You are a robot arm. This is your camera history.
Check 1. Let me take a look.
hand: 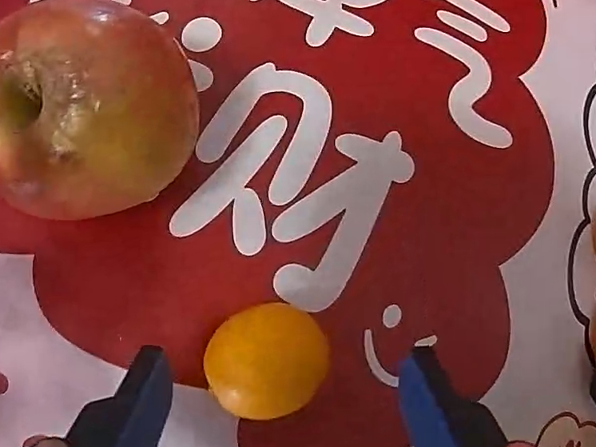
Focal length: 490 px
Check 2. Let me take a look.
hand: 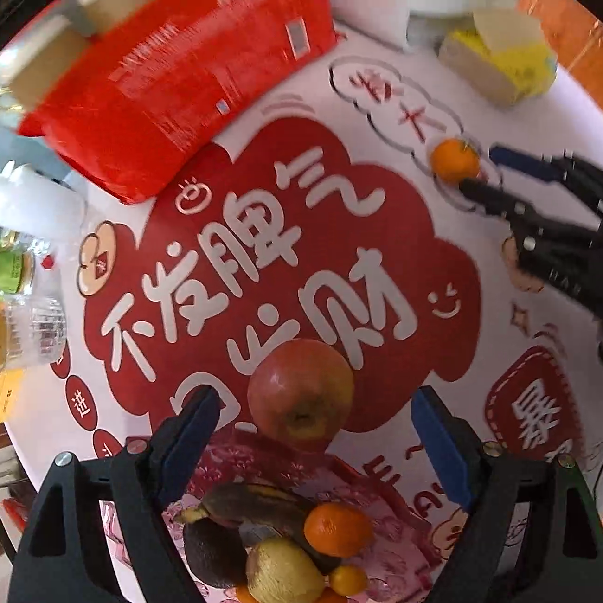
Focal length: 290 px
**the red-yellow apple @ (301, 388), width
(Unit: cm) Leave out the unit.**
6.1

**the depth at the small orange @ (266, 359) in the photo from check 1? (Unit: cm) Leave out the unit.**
12.4

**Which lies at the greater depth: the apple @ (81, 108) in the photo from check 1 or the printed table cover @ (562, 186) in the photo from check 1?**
printed table cover

